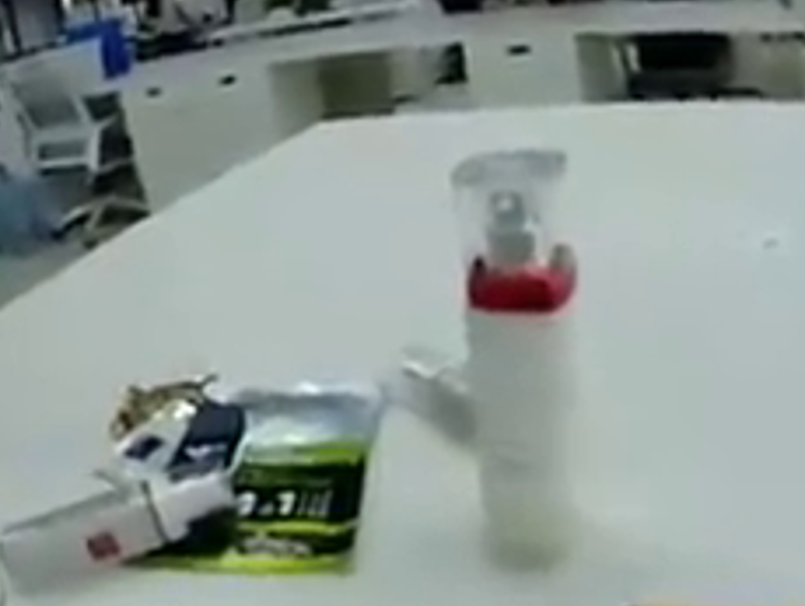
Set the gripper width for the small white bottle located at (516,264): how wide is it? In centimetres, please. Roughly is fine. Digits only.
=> 4
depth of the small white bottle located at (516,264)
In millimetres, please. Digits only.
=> 245
